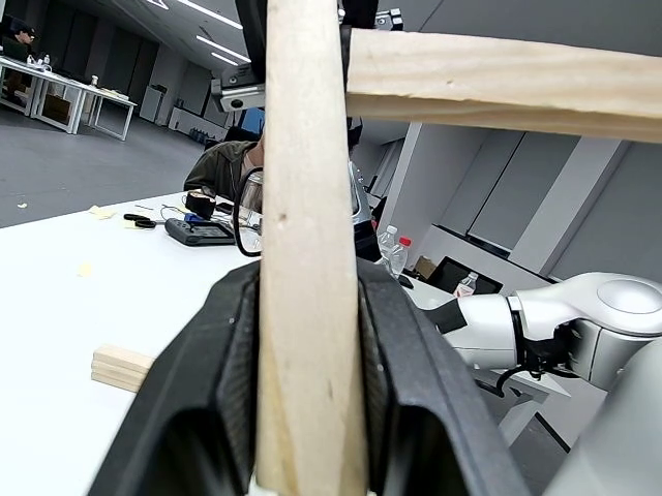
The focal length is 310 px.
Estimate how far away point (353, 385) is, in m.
0.063
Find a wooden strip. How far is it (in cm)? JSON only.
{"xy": [408, 76], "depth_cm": 11.9}
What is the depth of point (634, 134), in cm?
12.1
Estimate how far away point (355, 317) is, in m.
0.066
